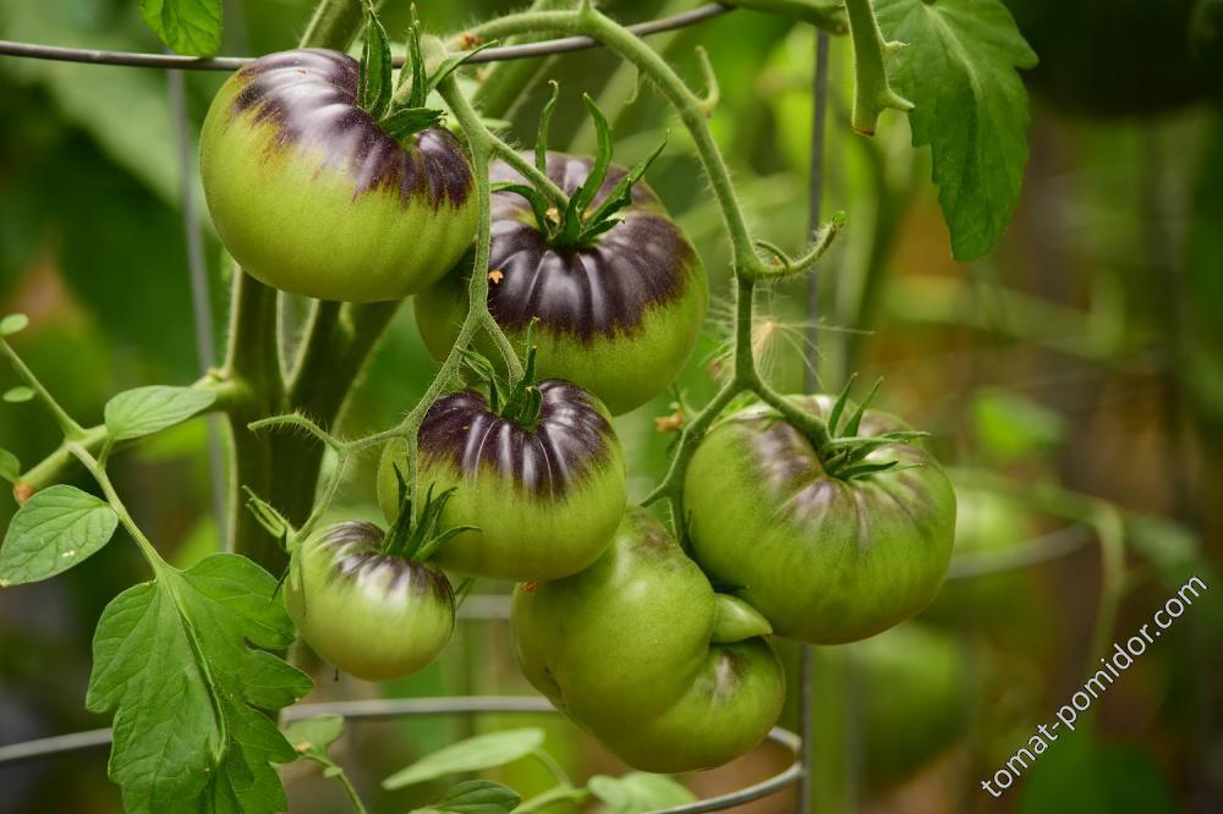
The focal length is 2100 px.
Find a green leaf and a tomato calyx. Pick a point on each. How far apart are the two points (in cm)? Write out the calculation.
Green leaf: pixel (470, 757), depth ≈ 71.0 cm
Tomato calyx: pixel (582, 198), depth ≈ 58.2 cm
Difference across the image ≈ 18.1 cm
Depth difference = 71.0 − 58.2 = 12.8 cm
Total distance = √(difference across the image² + depth difference²) = √(18.1² + 12.8²) = 22.2 cm
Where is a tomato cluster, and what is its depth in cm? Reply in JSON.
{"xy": [561, 441], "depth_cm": 54.4}
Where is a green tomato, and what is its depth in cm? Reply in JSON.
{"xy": [583, 292], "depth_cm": 58.4}
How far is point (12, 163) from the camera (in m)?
1.002
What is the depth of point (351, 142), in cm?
54.5
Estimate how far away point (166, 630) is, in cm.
56.7
